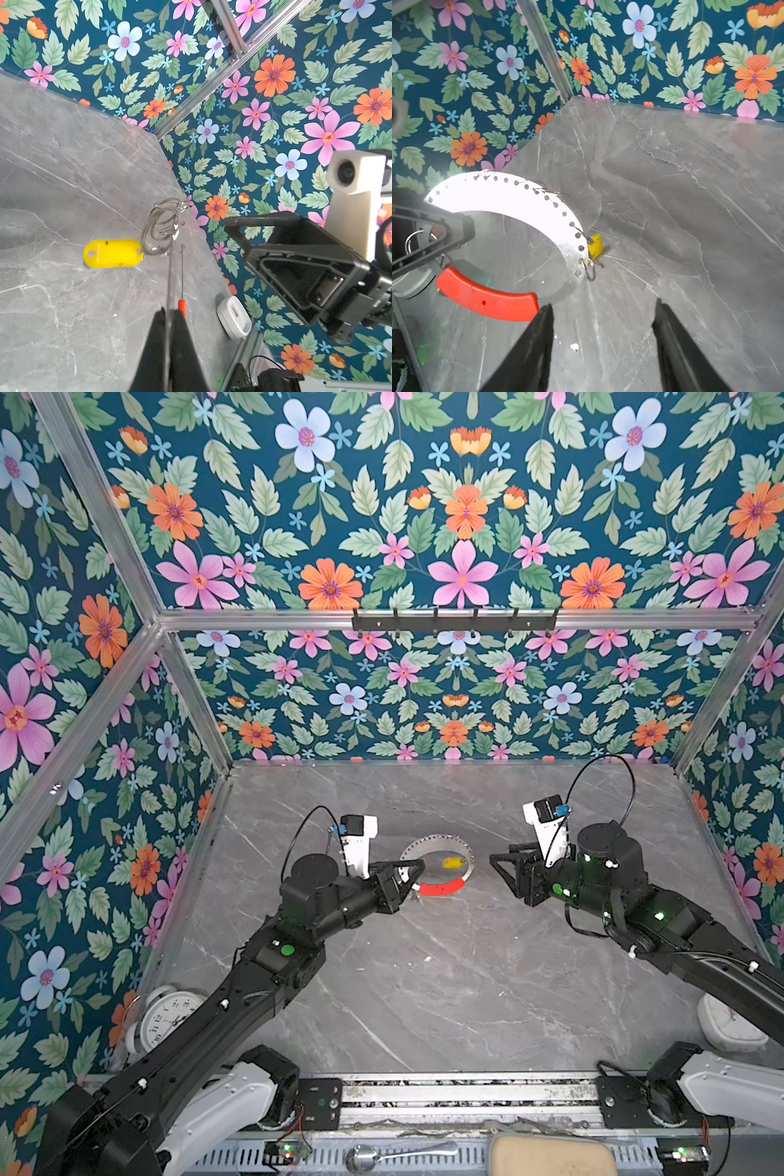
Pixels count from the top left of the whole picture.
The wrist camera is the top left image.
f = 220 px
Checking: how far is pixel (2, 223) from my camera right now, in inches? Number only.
10.7
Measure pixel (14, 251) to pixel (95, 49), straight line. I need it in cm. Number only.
45.1
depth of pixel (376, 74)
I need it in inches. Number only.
24.9
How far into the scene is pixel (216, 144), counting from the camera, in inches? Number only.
32.2
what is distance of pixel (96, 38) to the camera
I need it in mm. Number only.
474
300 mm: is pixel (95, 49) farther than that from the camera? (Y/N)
Y
